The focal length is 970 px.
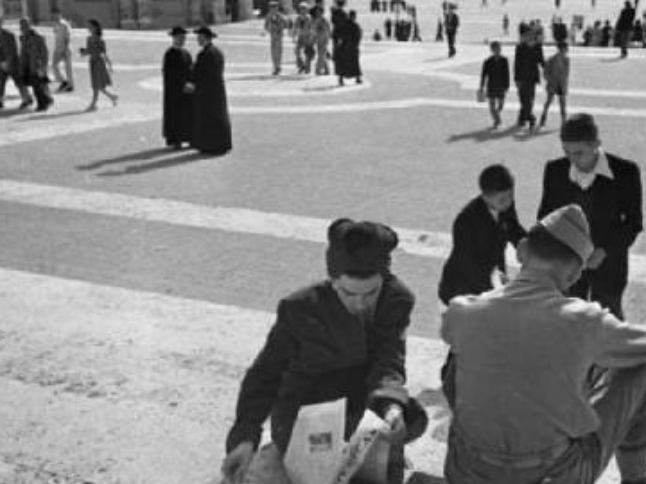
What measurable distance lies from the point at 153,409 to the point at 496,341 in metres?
2.05

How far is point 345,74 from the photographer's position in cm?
1985

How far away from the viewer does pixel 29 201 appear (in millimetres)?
9982

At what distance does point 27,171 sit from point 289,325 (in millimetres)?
8779

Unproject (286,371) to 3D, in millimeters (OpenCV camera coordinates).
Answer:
(-142, 505, 3754)

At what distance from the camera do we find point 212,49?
1306 cm

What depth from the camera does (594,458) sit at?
10.7ft

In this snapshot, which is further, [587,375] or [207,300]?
[207,300]

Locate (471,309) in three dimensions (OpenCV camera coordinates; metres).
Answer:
(0.50, 0.23, 3.23)

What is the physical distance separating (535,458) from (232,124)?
41.7 ft

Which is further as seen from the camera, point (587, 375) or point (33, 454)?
point (33, 454)

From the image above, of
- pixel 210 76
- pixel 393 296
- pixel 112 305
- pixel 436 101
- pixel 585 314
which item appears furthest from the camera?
pixel 436 101

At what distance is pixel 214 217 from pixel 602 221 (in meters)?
4.89

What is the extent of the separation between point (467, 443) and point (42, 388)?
8.17 feet

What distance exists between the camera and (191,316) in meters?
6.24

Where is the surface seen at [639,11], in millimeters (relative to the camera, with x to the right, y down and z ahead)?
(20078, -14622, 60969)

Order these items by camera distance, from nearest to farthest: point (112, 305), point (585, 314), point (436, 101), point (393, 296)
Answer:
point (585, 314), point (393, 296), point (112, 305), point (436, 101)

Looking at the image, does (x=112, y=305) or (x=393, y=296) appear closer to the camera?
(x=393, y=296)

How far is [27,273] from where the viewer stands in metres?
7.35

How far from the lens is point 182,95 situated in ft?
43.5

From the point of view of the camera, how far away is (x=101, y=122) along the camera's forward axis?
50.7 feet

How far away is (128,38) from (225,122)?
67.0ft

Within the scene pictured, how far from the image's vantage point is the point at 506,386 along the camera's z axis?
125 inches
